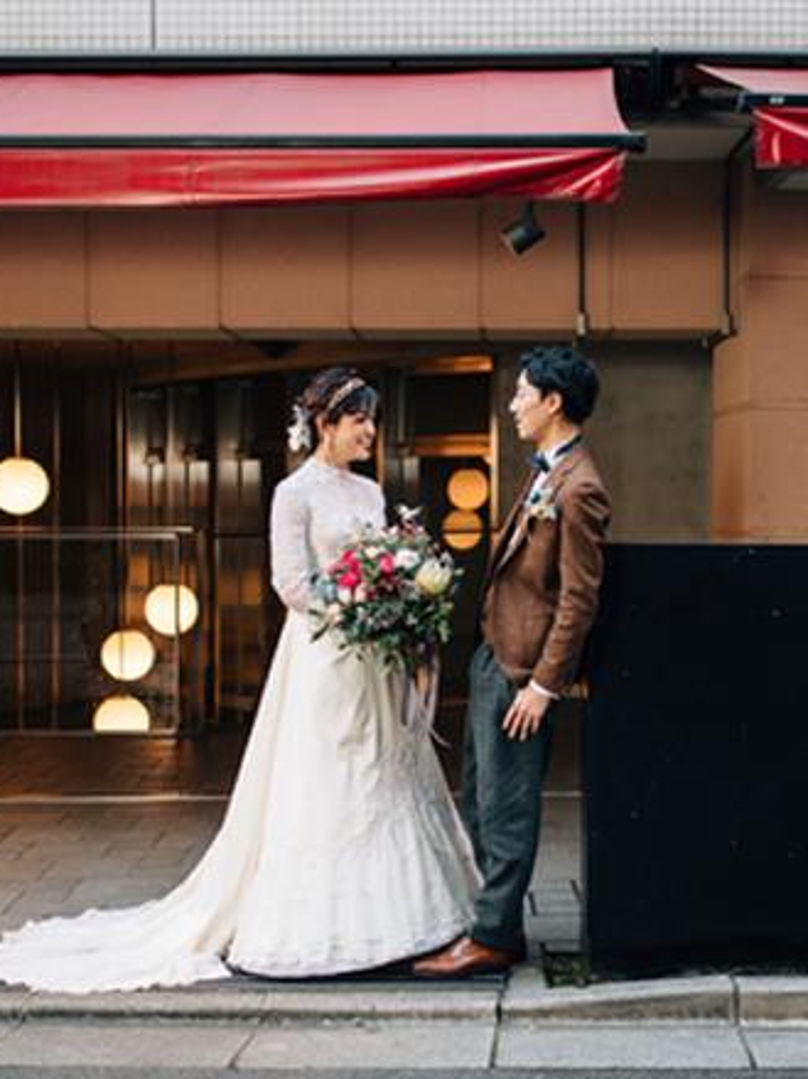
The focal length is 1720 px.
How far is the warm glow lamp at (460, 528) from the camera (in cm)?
1232.8
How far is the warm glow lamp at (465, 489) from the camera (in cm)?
1233.6
